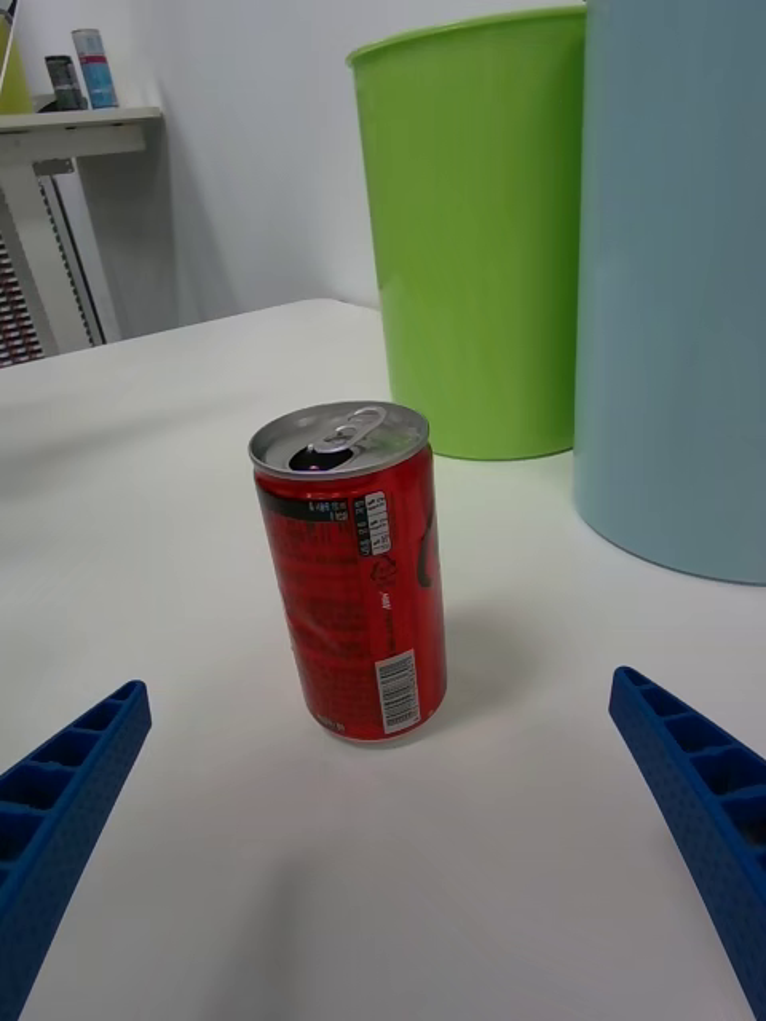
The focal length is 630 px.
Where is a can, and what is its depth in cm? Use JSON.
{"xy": [353, 567], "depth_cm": 17.1}
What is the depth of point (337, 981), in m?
0.15
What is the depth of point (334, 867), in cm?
17.5
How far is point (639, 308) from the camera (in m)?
0.24
